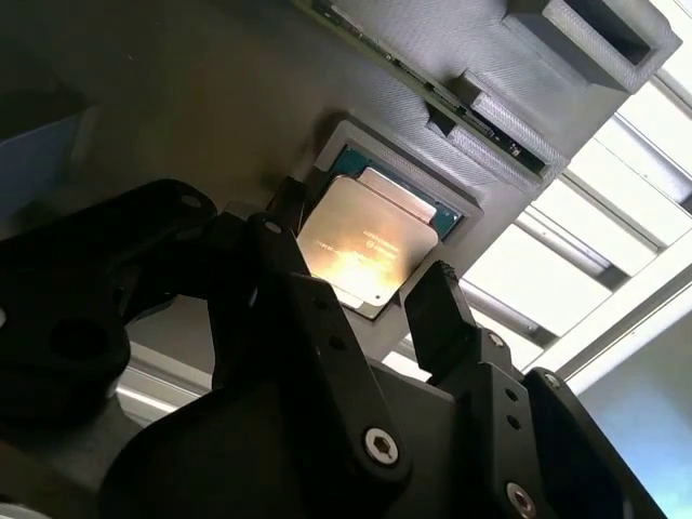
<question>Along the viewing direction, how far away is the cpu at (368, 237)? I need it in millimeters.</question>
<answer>~144 mm.</answer>
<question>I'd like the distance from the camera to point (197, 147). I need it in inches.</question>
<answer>~5.6 in.</answer>
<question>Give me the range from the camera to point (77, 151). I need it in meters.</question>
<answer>~0.144 m.</answer>
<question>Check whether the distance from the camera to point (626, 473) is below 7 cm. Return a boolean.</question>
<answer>False</answer>
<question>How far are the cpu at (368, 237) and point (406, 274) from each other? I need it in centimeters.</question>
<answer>~2.1 cm.</answer>
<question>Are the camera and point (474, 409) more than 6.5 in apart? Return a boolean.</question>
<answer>False</answer>
